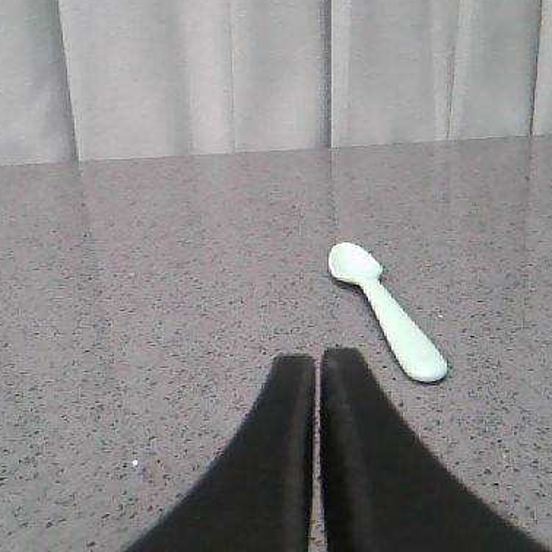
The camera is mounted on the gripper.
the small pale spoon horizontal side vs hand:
right
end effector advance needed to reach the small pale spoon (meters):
0.324
